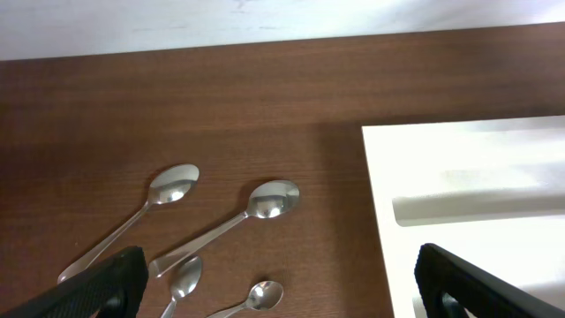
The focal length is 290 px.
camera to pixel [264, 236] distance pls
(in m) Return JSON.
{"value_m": 0.326}

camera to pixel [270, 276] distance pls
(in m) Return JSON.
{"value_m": 0.309}

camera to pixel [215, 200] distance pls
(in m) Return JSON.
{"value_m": 0.342}

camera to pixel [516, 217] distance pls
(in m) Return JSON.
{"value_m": 0.291}

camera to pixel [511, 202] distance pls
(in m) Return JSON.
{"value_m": 0.337}

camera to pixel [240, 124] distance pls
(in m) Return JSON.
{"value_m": 0.384}

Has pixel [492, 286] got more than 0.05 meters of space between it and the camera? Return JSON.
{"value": true}

